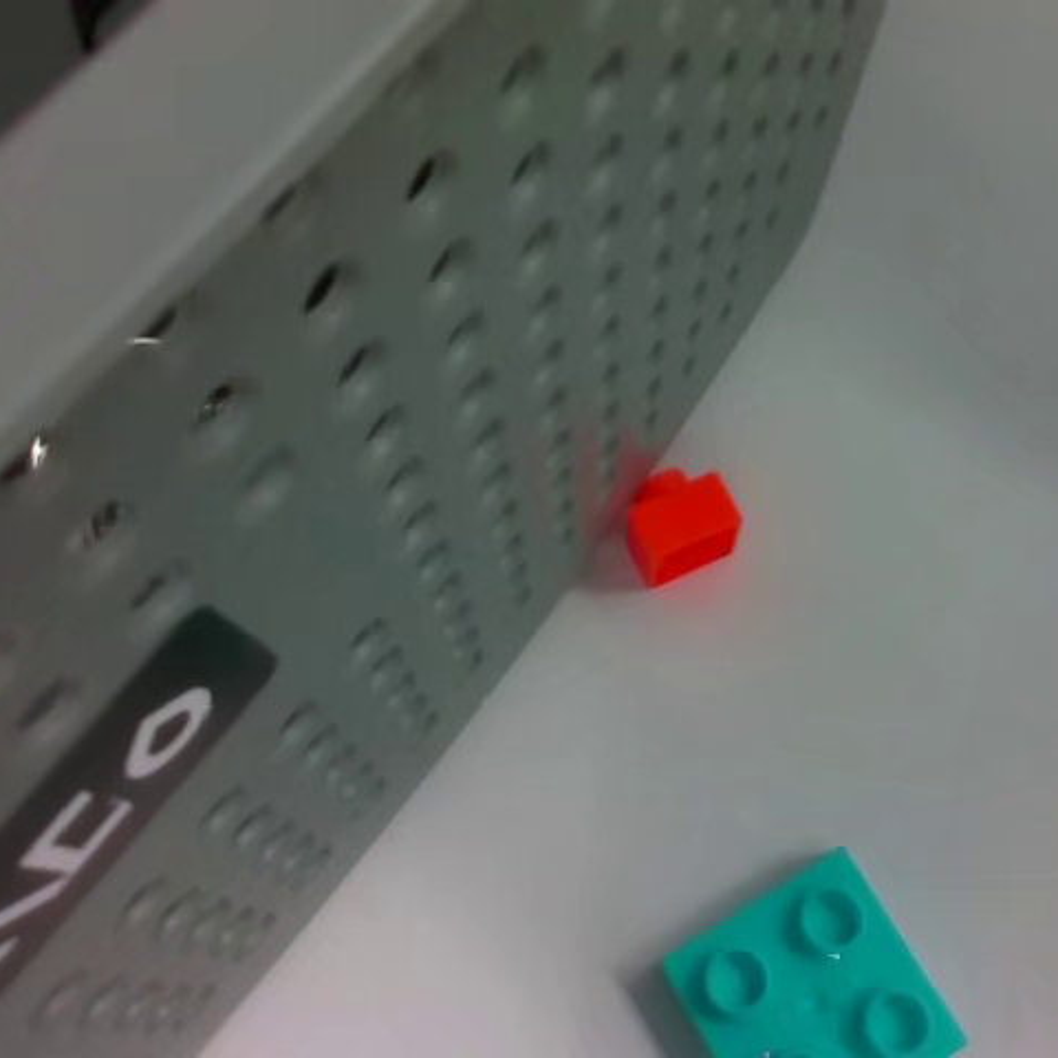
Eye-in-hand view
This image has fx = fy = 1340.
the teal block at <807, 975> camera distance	0.185 m
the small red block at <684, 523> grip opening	0.017 m
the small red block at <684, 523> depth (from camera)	0.200 m
